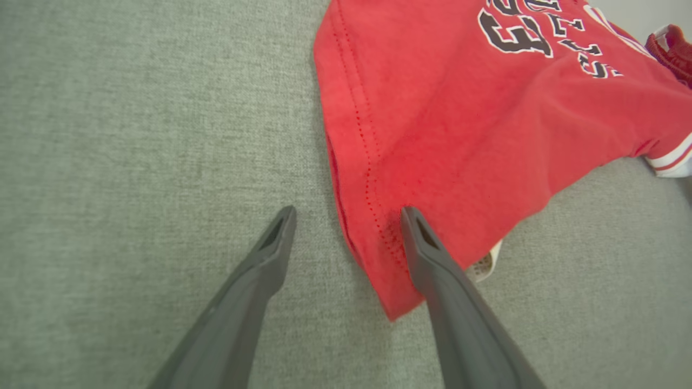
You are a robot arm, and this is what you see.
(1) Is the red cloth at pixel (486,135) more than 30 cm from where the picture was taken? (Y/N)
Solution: N
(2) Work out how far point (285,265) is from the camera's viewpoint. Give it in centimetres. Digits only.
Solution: 8.1
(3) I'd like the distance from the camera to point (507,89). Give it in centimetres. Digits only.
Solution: 14.7
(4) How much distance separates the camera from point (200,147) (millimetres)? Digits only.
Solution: 89
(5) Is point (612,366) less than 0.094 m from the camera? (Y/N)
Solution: N
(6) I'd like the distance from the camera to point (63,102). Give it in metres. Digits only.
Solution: 0.080
